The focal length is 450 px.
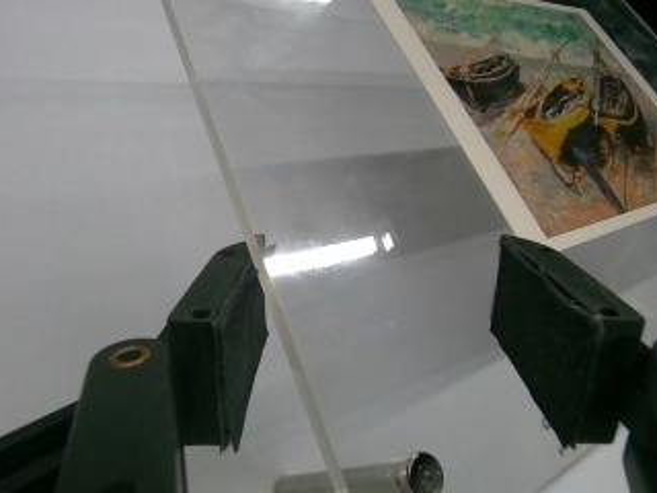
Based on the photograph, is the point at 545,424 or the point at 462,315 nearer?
the point at 545,424

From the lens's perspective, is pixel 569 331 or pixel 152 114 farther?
pixel 152 114

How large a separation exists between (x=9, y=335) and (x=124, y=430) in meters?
0.106

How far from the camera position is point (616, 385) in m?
0.069

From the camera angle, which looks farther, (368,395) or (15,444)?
(368,395)

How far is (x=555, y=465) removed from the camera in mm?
166

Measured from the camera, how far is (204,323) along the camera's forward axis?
69 millimetres

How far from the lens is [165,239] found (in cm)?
17.3

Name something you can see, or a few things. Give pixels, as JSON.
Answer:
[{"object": "metal standoff", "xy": [380, 473]}]

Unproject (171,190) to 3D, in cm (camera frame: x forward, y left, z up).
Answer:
(18.9, 6.7, 2.4)

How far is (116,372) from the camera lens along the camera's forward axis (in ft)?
0.206

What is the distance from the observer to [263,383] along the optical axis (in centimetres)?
14.2

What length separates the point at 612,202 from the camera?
0.199 m

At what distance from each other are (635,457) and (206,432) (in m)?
0.063

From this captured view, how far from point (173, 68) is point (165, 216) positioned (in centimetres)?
11.1

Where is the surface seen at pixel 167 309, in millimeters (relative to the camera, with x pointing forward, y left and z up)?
(154, 56, -22)

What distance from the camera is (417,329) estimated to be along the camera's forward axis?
18.1 centimetres

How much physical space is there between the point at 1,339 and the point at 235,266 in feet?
0.296
